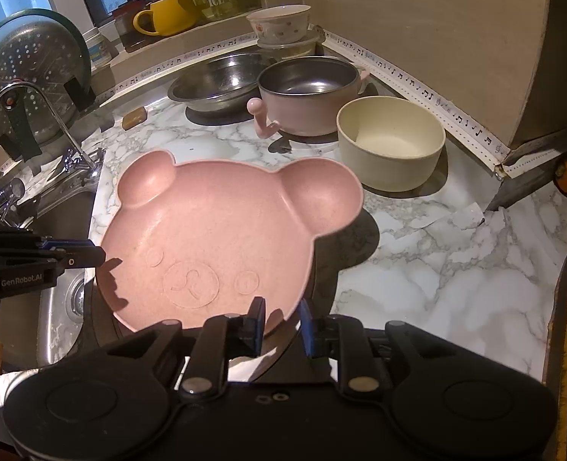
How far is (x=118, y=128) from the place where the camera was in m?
0.461

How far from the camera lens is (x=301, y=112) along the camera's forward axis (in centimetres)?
28.7

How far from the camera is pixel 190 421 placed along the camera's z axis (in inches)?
1.72

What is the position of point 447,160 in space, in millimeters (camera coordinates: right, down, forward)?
(177, -76, 263)

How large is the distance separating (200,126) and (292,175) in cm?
26.0

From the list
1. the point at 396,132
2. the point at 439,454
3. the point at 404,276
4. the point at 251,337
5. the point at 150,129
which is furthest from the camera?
the point at 150,129

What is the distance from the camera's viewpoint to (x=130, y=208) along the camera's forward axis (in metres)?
0.224

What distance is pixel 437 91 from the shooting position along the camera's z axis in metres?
0.249

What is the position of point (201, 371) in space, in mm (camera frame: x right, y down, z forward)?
(-20, 34, 60)

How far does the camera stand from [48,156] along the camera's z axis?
45.1 cm

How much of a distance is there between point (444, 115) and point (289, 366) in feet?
0.917

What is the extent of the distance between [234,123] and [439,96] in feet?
0.904

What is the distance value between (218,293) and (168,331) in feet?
0.409

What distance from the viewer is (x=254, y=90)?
35.4cm

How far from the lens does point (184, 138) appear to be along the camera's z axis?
385mm

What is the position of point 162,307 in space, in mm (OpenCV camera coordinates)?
(-92, 58, 196)

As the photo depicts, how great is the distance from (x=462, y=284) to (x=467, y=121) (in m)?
0.159

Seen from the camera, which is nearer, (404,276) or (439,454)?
(439,454)

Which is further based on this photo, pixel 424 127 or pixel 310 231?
pixel 424 127

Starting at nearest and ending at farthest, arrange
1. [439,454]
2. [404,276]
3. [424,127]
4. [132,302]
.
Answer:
[439,454], [132,302], [404,276], [424,127]

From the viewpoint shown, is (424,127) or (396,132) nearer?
(424,127)

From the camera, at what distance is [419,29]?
222 millimetres

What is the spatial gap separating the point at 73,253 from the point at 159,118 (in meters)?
0.347
